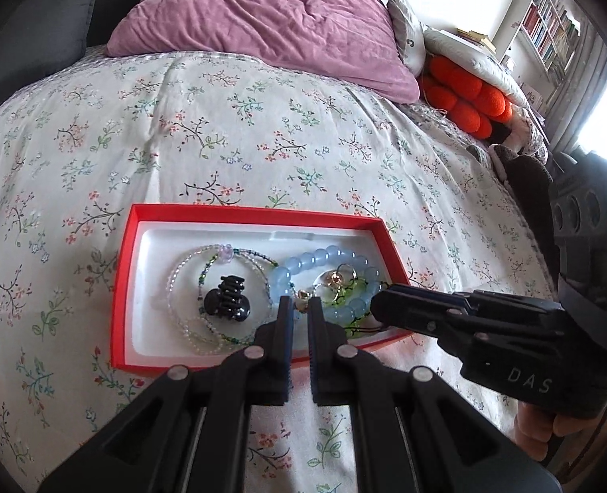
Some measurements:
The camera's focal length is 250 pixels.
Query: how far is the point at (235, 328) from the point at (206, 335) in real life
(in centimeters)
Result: 1.6 centimeters
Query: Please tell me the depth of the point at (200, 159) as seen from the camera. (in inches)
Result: 8.5 inches
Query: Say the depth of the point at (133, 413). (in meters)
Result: 0.043 meters
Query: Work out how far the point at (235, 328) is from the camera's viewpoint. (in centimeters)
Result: 12.2 centimeters
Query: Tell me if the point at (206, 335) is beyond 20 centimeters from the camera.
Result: No
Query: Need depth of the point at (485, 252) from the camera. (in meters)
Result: 0.315 meters
